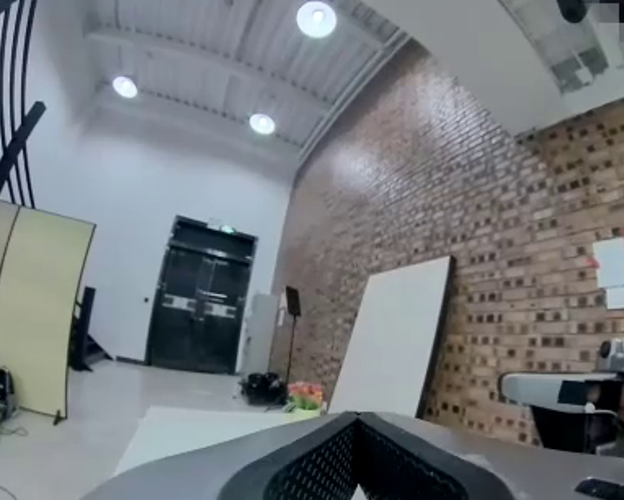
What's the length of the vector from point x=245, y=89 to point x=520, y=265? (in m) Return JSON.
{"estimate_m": 6.20}
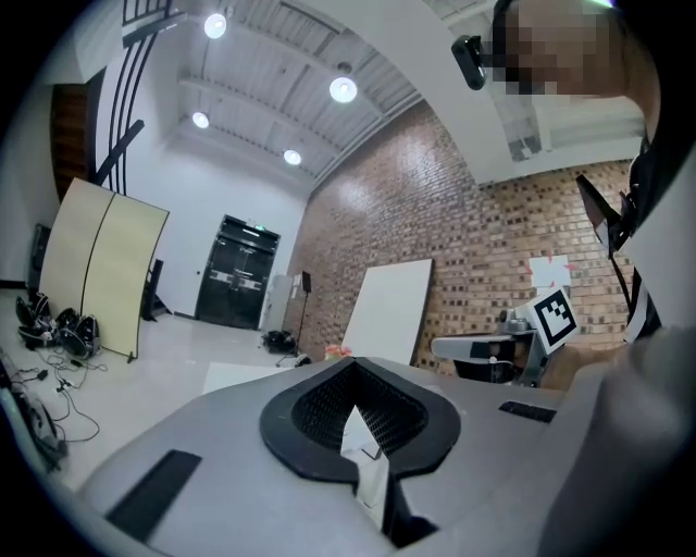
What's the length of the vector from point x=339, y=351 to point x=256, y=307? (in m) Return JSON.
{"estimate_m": 4.90}
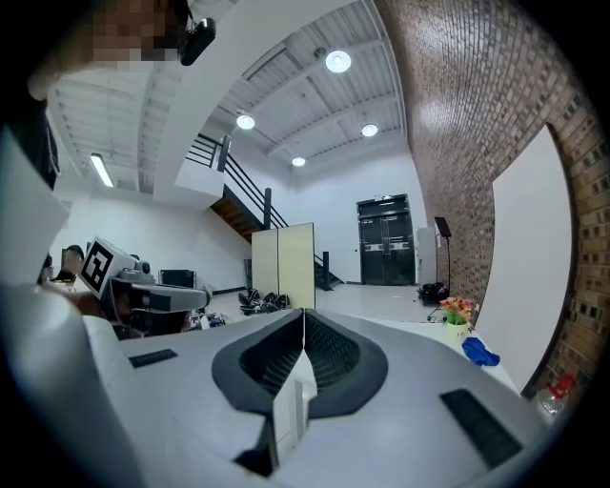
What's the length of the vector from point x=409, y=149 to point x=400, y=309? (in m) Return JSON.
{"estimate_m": 5.68}
